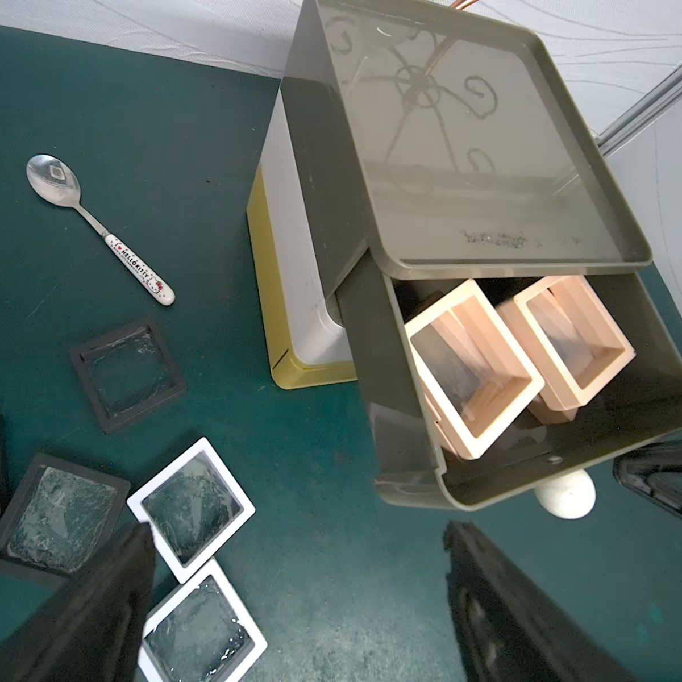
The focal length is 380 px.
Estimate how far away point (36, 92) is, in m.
0.385
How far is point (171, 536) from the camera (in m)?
0.289
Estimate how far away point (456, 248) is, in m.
0.192
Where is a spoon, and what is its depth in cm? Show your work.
Position in the image: (50, 176)
Edges: (31, 158), (173, 301)
Size in pixels = √((173 − 31)² + (301 − 158)²) = 202 px
Physical size ≈ 17.6 cm
Depth = focal length × physical size ÷ size in pixels = 380 × 17.6 ÷ 202 = 33.1 cm
